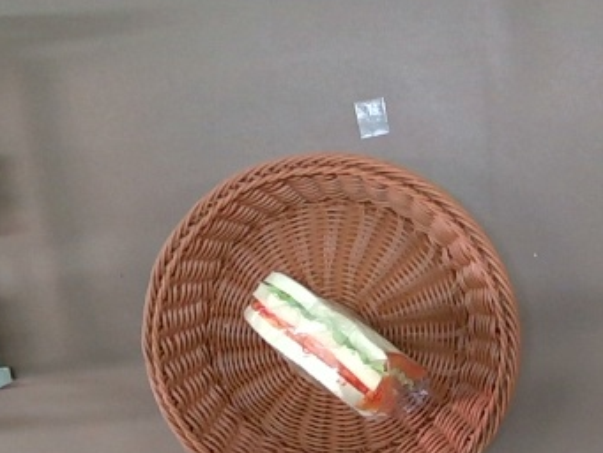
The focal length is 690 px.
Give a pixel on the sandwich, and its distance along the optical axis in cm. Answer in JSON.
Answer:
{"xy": [333, 344], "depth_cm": 48.8}

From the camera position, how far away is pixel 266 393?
1.941 ft

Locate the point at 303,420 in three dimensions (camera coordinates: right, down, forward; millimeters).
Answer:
(2, 166, 586)

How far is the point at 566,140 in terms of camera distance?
538 millimetres

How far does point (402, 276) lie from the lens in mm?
559

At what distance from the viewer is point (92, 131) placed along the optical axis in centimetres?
61.6

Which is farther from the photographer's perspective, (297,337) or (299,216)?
(299,216)

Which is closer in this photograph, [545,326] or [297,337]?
[297,337]

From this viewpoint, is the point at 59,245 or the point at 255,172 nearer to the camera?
the point at 255,172

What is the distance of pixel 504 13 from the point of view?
542 mm

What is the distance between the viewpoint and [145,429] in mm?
627

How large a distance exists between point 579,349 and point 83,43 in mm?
485

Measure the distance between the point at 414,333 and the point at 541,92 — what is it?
0.223 metres

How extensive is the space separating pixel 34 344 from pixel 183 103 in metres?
0.251

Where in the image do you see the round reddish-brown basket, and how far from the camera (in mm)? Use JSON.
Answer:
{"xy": [204, 406], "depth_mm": 579}

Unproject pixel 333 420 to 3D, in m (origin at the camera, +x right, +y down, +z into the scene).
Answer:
(0.028, 0.166, 0.581)

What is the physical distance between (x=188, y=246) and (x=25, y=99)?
20.2cm

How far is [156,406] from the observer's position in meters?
0.623

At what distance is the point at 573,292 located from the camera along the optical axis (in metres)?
0.544
